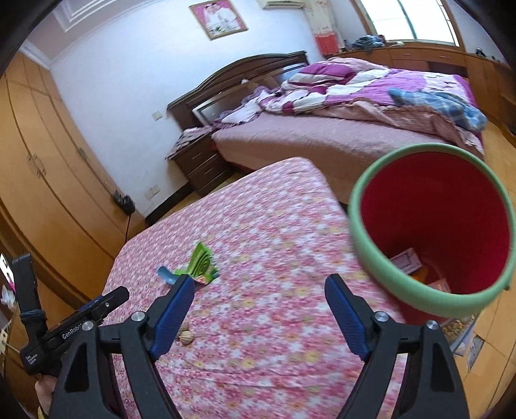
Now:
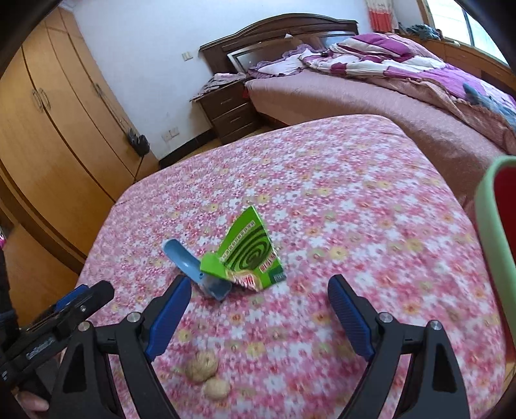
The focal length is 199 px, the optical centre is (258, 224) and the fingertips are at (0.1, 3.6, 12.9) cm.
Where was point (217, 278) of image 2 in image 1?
[193, 280]
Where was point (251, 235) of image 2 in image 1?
[202, 256]
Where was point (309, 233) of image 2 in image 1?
[232, 250]
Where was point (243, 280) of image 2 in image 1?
[199, 280]
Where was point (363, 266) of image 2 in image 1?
[257, 261]
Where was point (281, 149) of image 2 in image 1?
[223, 202]
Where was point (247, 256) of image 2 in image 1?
[200, 268]
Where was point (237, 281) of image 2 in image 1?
[197, 281]
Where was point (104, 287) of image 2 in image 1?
[120, 291]
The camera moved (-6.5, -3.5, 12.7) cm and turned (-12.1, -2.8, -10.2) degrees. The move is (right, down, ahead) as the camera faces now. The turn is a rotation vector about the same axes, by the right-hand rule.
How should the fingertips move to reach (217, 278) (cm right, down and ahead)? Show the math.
Match in image 1: (193, 280)
Lens distortion: small
With the camera's turn undone = (193, 280) rotated by (12.1, 2.8, 10.2) degrees = (201, 225)
Shift in y = 225 - 278 = -53 px
Pixels from centre = 225 - 224 = 1 px
Depth = (focal length * move down - pixels from centre * move ahead) / shift = (199 * (-3.5) - 1 * 12.7) / (-53) = (-696.5 - 12.7) / (-53) = -709.2 / (-53) = 13.4 cm
Right of the camera ~ -2.9 cm
Down from the camera ~ 3.8 cm
Offset = (right, down, depth) - fingertips = (-2.9, 3.8, 13.4) - (0.1, 3.6, 12.9) = (-3.0, 0.2, 0.5) cm
Between the fingers? maybe
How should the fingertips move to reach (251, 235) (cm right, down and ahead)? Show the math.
Match in image 1: (202, 256)
Lens distortion: too large to triangulate
Depth by eye ~ 15.6 cm
Right of the camera = (x - centre x) * depth / focal length = (251 - 258) * 15.6 / 199 = -0.5 cm
Down from the camera = (y - centre y) * depth / focal length = (235 - 224) * 15.6 / 199 = 0.9 cm
Offset = (right, down, depth) - fingertips = (-0.5, 0.9, 15.6) - (0.1, 3.6, 12.9) = (-0.6, -2.7, 2.7) cm
Between the fingers? no
